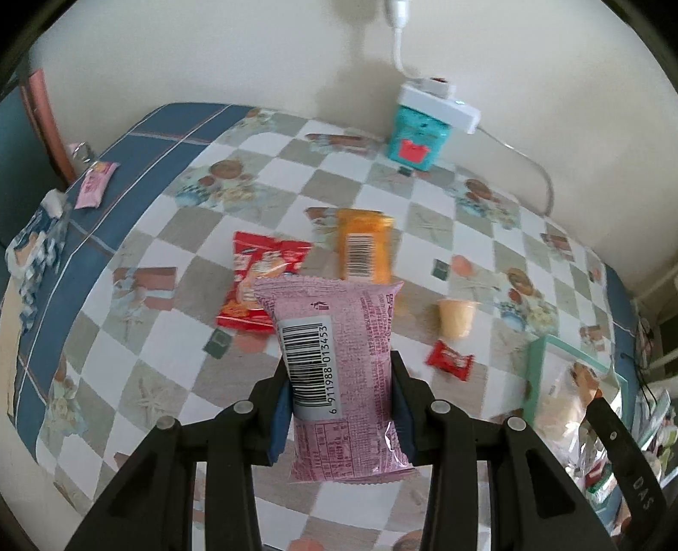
What is the distance between the counter at 168,339 and the white power strip at 440,103, measured point to point?
About 41.9cm.

What is the distance between point 241,164 and the pink pack at 340,373, measured point to point?
About 32.9cm.

What is the distance between point 294,171 and point 306,110, measured point to point?
About 17.9cm.

What is the distance between point 199,143 and point 419,229, measured point to point?
About 36.3cm.

What is the distance between point 402,512 and point 402,327, measured point to point?
About 17.8cm.

Next: depth of point 199,143 minus depth of the pink pack at 340,373.
About 25.2cm.

the depth at the counter at 168,339?
About 20.2cm.

Which one is less deep in the scene, point 294,171 or point 402,327?
Point 402,327.

